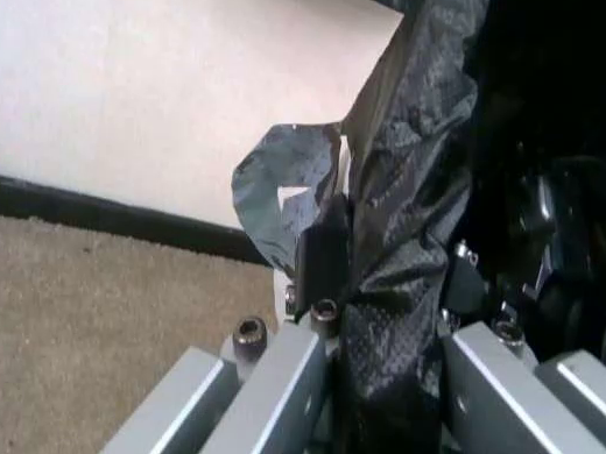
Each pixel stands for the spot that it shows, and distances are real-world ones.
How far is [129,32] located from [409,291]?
0.452 m

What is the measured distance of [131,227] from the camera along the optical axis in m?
0.590

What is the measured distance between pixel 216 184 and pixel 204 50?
0.532 feet

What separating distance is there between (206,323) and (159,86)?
274 mm

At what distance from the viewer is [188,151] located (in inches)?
21.22

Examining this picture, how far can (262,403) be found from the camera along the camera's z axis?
0.072 meters

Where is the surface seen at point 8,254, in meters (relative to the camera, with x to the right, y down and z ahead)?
(-0.392, 0.027, 0.512)

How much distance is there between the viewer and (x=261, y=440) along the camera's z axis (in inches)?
2.54

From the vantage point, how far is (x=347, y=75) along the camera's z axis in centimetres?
51.1

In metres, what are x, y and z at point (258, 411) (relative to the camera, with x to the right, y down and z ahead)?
(-0.008, 0.026, 0.070)

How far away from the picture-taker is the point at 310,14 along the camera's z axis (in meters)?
0.458

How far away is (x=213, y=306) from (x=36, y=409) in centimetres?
24.4

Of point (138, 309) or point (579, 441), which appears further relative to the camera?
point (138, 309)

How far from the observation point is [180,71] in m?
0.472

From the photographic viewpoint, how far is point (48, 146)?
496 millimetres

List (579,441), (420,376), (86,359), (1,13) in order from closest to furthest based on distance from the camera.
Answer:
(579,441)
(420,376)
(1,13)
(86,359)

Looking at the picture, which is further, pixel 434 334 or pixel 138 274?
pixel 138 274

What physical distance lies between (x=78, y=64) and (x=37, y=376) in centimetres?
28.2

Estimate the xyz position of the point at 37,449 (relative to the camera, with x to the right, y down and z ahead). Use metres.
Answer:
(-0.291, 0.184, 0.424)

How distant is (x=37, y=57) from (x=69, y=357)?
0.897ft

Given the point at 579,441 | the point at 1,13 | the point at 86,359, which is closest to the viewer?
the point at 579,441

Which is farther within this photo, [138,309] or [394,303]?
[138,309]

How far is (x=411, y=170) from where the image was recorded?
89mm
